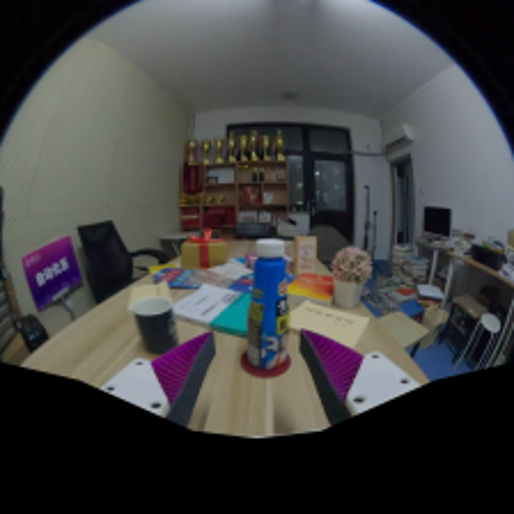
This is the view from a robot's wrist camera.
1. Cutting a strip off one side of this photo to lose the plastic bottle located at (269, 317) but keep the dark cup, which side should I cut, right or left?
Right
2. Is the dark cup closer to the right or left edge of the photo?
Left
